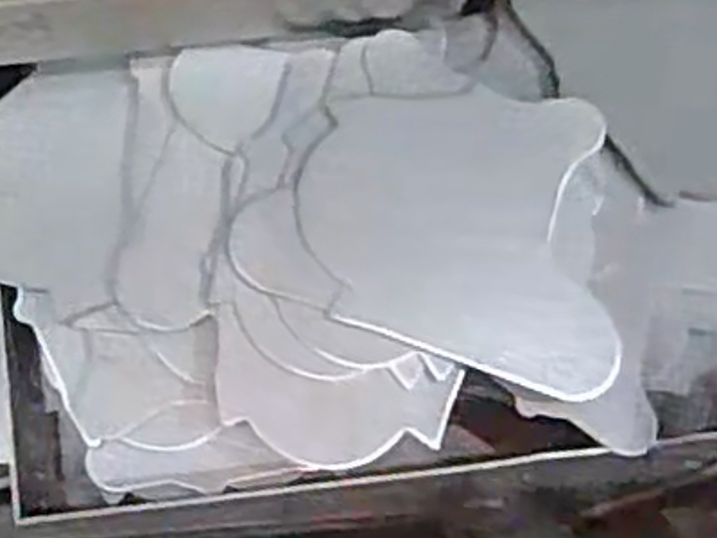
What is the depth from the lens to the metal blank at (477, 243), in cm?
48.6
